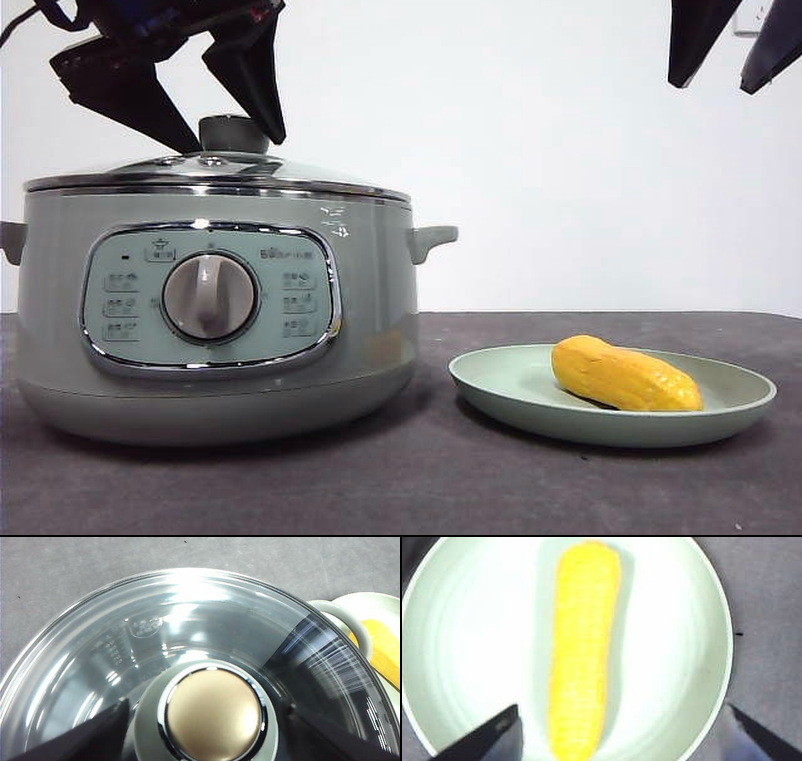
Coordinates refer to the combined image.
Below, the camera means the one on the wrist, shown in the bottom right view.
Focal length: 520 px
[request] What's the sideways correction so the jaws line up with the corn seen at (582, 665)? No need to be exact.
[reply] Left 2 cm.
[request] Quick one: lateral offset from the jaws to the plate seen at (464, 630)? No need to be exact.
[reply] Left 10 cm.
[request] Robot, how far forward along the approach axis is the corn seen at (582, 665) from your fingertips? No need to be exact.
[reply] 15 cm.
